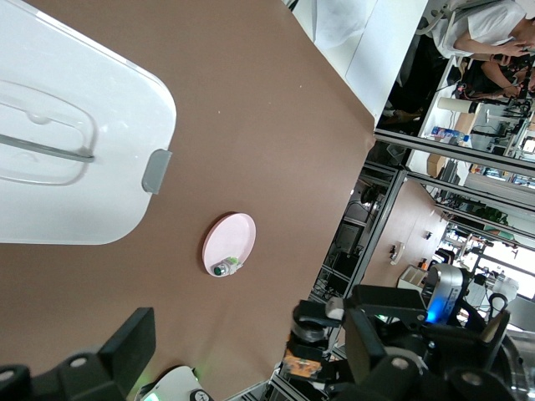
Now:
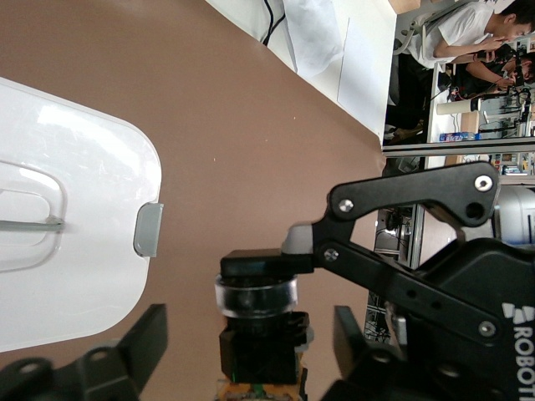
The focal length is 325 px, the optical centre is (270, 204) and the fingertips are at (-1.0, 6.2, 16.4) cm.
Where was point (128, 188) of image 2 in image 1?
[146, 134]
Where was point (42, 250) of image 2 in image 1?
[72, 172]
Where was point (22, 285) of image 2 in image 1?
[53, 197]
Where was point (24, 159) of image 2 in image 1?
[70, 96]
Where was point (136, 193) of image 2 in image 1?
[152, 139]
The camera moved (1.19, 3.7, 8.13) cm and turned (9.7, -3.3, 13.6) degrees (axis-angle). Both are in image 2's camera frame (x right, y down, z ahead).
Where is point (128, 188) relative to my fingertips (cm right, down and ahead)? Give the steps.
Match in image 1: (146, 134)
Lens distortion: small
Corrected for the turn = (146, 134) rotated by (-9.7, 3.3, -13.6) degrees = (162, 218)
Shift in x = 162 - 128 = 34 px
Pixels from centre = 162 - 270 = -108 px
Depth = (focal length * move right - pixels from centre * move ahead) / shift = (325 * 1.19 - (-108) * 8.13) / 34 = (386.75 - (-878.04)) / 34 = 1264.79 / 34 = 37.2 cm
Right of the camera = (x - centre x) * depth / focal length = (128 - 270) * 37.2 / 325 = -16.3 cm
Down from the camera = (y - centre y) * depth / focal length = (188 - 204) * 37.2 / 325 = -1.8 cm
From the fingertips = (right, down, depth) - fingertips = (-16.3, -1.8, 37.2) - (-1.0, 6.2, 16.4) = (-15.3, -8.0, 20.8) cm
Would closing now pinch that exact spot? no
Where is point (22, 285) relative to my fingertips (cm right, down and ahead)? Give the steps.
Match in image 1: (53, 197)
Lens distortion: small
Corrected for the turn = (53, 197) rotated by (-9.7, 3.3, -13.6) degrees = (85, 300)
Shift in x = 85 - 22 = 63 px
Pixels from centre = 85 - 270 = -185 px
Depth = (focal length * move right - pixels from centre * move ahead) / shift = (325 * 1.19 - (-185) * 8.13) / 63 = (386.75 - (-1504.05)) / 63 = 1890.8 / 63 = 30.0 cm
Right of the camera ≈ -23.2 cm
Down from the camera ≈ 7.6 cm
From the fingertips = (right, down, depth) - fingertips = (-23.2, 7.6, 30.0) - (-1.0, 6.2, 16.4) = (-22.2, 1.4, 13.6) cm
Would closing now pinch that exact spot? no
